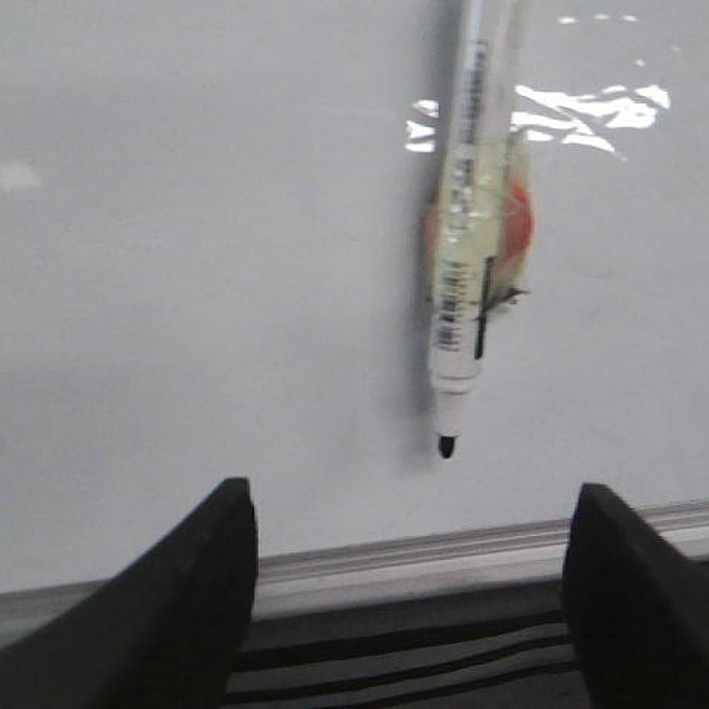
1. Compute the lateral displacement of the marker from the center of the fingertips. No need to be exact.
Right: 16 mm
2. How far must you still advance to be level with the marker? No need to be exact.
84 mm
3. In the wrist camera, up or down from the end effector centerline, how far is the marker? No need to be exact.
Up: 38 mm
